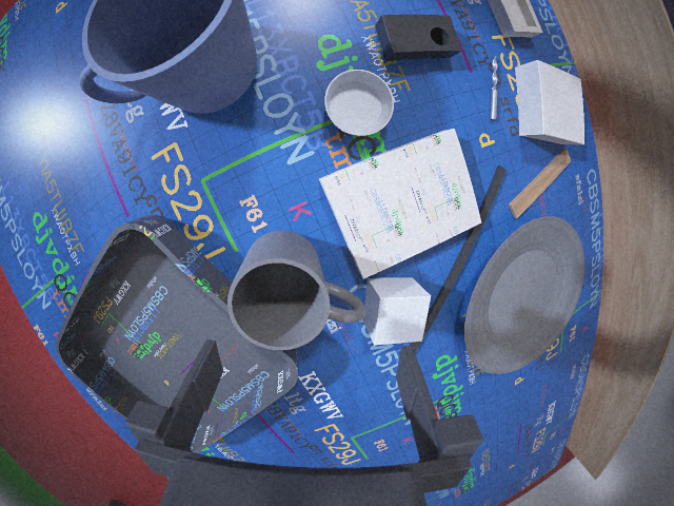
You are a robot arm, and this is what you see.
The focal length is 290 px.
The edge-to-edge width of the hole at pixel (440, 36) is 2 cm.
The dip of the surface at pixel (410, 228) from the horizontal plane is 0°.
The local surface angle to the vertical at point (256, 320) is 0°.
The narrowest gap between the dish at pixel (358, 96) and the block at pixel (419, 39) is 3 cm.
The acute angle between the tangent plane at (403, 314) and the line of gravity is 90°.
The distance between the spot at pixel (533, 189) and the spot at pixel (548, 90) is 11 cm.
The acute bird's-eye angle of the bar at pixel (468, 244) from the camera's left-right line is 66°.
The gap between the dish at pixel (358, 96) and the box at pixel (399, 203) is 2 cm.
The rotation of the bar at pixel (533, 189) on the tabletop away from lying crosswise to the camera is 39°.
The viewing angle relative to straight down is 19°.
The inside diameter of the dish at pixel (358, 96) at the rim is 5 cm.
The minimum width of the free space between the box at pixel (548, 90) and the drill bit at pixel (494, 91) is 3 cm.
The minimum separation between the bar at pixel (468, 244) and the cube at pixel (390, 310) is 2 cm.
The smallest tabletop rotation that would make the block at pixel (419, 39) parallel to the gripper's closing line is 14°.
